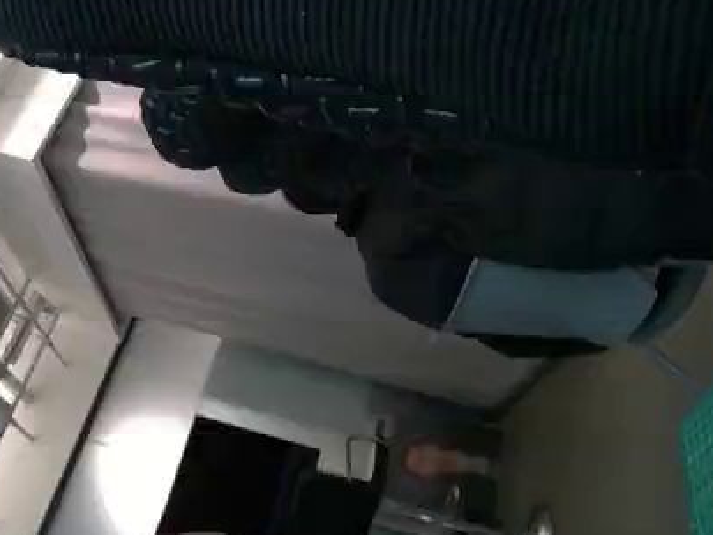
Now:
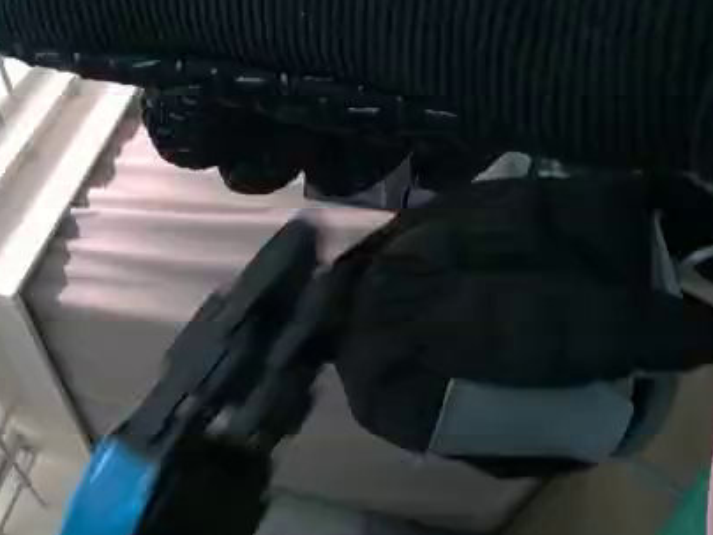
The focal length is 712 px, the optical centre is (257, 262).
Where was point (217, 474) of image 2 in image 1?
moved
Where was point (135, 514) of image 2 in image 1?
moved
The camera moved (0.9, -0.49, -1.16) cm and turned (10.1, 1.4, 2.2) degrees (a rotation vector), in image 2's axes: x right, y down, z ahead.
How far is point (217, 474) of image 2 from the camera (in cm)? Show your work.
Match in image 1: it moved, so can't triangulate
Estimated depth ~ 22.9 cm
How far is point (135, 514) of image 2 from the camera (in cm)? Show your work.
Match in image 1: it moved, so can't triangulate
Estimated depth ~ 20.6 cm
